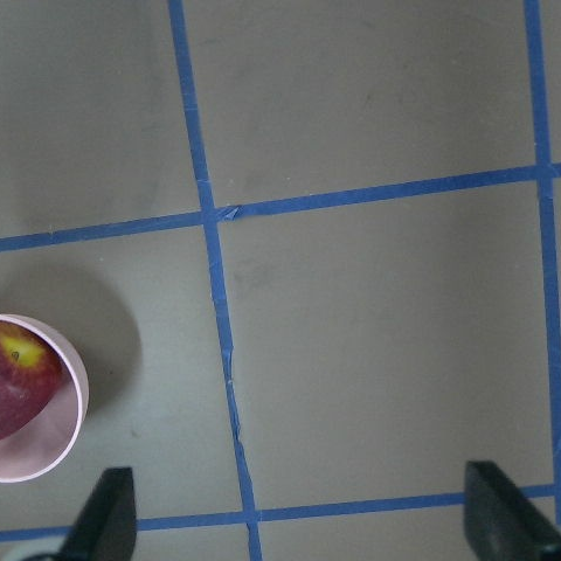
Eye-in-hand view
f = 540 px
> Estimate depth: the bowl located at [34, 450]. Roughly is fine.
40 centimetres.
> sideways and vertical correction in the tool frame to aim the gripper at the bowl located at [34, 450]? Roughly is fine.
Move the gripper 18 centimetres to the left and 9 centimetres down.
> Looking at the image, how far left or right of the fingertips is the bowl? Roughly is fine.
My estimate is 18 centimetres to the left.
